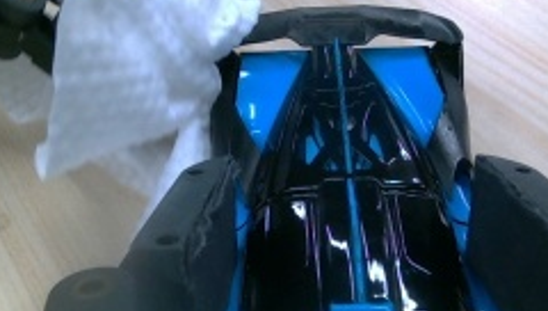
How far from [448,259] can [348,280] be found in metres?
0.019

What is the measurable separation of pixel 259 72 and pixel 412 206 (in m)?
0.054

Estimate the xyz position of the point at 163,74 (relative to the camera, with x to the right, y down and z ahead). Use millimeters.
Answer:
(-24, -17, 110)

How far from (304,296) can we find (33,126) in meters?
0.124

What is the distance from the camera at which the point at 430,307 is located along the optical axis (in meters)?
0.086

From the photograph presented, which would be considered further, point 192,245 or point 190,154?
point 190,154

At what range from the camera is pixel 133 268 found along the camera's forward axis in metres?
0.065

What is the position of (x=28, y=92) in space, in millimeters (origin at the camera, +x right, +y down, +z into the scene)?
(-69, -18, 146)

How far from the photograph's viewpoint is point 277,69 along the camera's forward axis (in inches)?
4.82

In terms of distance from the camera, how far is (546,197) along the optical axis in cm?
7.0

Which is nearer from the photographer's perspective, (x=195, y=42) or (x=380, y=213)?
(x=380, y=213)

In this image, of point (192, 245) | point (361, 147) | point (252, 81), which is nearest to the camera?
point (192, 245)

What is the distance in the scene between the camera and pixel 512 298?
0.073 metres

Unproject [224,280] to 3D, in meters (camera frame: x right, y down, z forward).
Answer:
(-0.008, 0.021, 0.083)

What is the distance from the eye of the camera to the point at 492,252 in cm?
7.9

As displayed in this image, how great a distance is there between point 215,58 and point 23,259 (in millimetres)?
77

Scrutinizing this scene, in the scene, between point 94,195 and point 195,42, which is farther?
point 94,195

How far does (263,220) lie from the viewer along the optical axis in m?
0.092

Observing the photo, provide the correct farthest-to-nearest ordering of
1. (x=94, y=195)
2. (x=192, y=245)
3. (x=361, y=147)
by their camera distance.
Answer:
1. (x=94, y=195)
2. (x=361, y=147)
3. (x=192, y=245)

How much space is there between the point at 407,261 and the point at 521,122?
0.093 meters

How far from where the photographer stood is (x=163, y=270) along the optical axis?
2.55 inches

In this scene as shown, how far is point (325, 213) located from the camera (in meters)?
0.088

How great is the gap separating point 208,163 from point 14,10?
6.1cm
